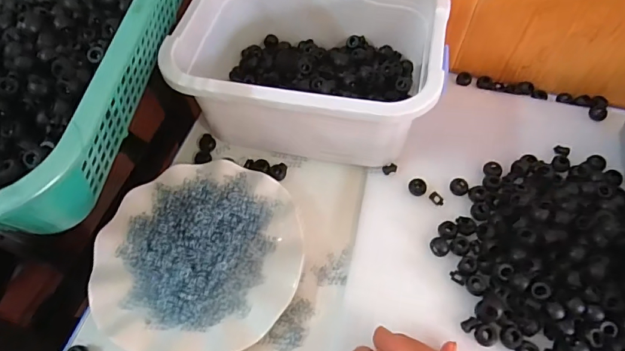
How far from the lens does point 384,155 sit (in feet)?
1.445

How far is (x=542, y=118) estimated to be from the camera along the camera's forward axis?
1.599 ft

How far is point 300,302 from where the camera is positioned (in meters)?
0.396

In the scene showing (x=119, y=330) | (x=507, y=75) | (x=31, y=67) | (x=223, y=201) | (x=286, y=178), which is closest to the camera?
(x=31, y=67)

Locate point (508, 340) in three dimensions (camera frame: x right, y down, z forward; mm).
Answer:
(161, 135, 366)

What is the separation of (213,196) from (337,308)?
154 millimetres

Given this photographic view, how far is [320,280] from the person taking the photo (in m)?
0.406

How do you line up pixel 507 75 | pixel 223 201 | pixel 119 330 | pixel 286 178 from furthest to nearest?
1. pixel 507 75
2. pixel 286 178
3. pixel 223 201
4. pixel 119 330

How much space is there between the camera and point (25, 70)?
1.082 feet

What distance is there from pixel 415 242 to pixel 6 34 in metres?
0.388

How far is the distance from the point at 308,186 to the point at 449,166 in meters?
0.148

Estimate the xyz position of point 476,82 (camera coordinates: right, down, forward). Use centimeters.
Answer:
(20.0, -11.4, 52.2)

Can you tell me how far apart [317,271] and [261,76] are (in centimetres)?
23.3

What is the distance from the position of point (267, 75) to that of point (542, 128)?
0.315 m

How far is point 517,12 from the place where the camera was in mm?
445

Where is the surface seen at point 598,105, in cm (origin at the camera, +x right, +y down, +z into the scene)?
(33.0, -8.1, 49.6)

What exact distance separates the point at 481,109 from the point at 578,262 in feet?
0.631

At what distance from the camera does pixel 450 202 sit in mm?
431

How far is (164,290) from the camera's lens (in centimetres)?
37.8

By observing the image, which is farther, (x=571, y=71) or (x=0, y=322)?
(x=0, y=322)

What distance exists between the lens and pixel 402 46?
485 millimetres

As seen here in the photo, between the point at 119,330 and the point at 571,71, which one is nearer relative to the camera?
the point at 119,330

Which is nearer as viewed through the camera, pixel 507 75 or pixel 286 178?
pixel 286 178
